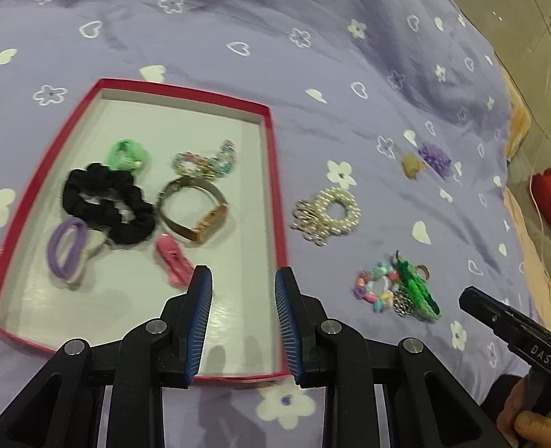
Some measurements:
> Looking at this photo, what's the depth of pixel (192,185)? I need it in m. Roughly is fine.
Around 0.25 metres.
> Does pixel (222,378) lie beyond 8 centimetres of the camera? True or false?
True.
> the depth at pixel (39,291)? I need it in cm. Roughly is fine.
Around 14 centimetres.
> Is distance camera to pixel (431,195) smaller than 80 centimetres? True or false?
True.
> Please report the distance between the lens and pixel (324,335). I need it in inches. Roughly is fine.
Around 3 inches.
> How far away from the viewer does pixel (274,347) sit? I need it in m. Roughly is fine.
Around 0.19 metres.
